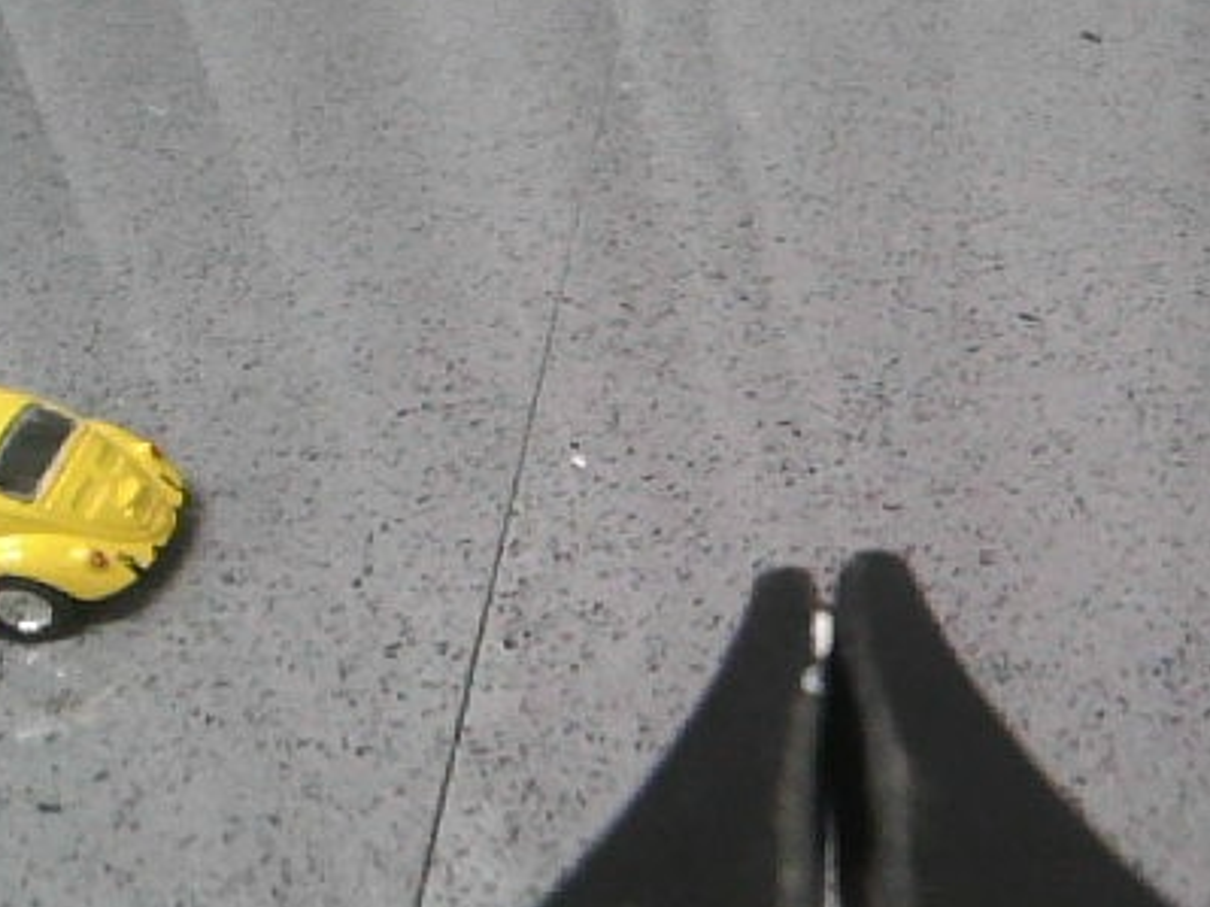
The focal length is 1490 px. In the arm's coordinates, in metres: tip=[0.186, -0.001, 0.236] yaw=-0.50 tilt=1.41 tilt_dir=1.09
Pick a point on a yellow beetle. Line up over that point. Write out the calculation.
Yellow beetle: at (16, 514)
Where the gripper would land: below the image
Gap right in the image ≈ -0.177 m
Gap up in the image ≈ 0.148 m
Image right, in the arm's axes = (cos(yaw), sin(yaw)) = (cos(-0.50), sin(-0.50)) = (0.878, -0.479)
Image up, in the arm's axes = (-sin(yaw), cos(yaw)) = (0.479, 0.878)
Move = gap right × image right + gap up × image up = -0.177 × (0.878, -0.479) + 0.148 × (0.479, 0.878) = (-0.085, 0.215) m
Goal = tip + move = (0.186, -0.001) + (-0.085, 0.215) = (0.101, 0.214) m
Distance to move = √((-0.085)² + 0.215²) = 0.231 m
Already lined up (within 0.02 m)? 0.231 ≥ 0.02, so no
